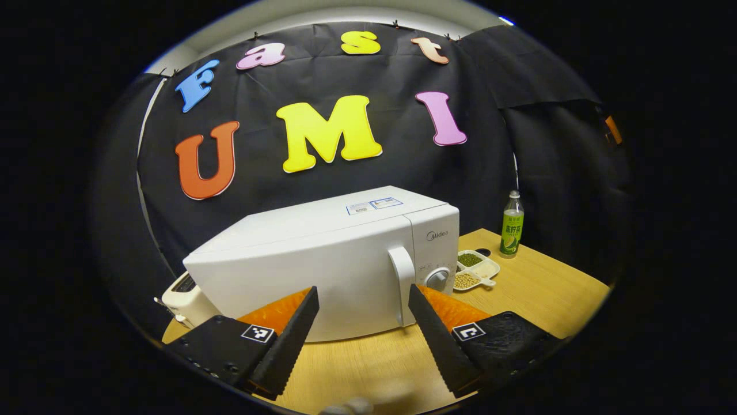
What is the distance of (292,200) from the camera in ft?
1.892

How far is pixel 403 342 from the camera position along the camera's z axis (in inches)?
9.43

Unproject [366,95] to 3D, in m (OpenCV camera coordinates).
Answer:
(-0.001, -0.500, 0.579)

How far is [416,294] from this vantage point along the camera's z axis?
0.128m

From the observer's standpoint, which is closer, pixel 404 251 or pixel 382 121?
pixel 404 251

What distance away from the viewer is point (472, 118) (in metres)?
0.619

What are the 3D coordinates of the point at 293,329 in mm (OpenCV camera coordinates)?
(-42, 78, 79)

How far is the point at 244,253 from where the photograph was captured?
0.178 metres

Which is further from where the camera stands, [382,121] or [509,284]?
[382,121]

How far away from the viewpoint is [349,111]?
57.7 centimetres

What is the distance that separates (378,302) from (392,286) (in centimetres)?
3.6

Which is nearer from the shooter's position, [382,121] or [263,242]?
[263,242]

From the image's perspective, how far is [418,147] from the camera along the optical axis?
62.7cm

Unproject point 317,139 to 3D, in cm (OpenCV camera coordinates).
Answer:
(-16.8, -27.4, 56.8)

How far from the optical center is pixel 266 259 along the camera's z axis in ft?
0.592

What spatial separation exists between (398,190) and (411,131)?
0.374 m

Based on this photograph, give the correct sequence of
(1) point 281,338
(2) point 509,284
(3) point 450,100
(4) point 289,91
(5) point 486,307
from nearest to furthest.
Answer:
(1) point 281,338 → (5) point 486,307 → (2) point 509,284 → (4) point 289,91 → (3) point 450,100

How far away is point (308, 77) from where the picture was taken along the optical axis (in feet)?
1.666

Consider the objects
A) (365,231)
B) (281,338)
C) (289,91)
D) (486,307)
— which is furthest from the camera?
(289,91)

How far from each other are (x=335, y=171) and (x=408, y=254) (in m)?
0.478

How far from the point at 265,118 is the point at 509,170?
3.476ft

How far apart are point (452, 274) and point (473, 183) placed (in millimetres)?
584

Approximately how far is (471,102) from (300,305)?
0.957 meters
